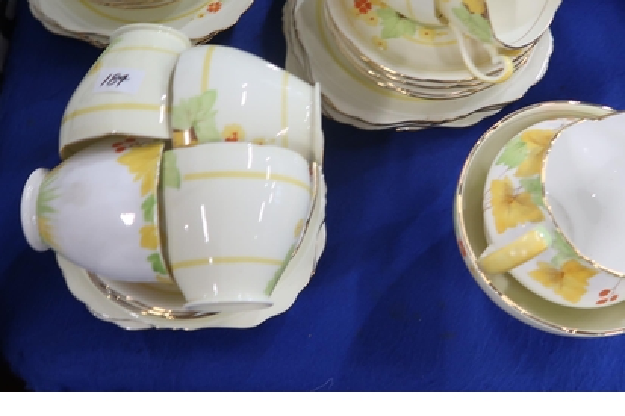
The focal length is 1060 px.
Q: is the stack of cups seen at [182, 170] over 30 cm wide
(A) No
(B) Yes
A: (A)
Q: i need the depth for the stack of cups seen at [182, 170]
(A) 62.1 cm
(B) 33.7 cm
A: (A)
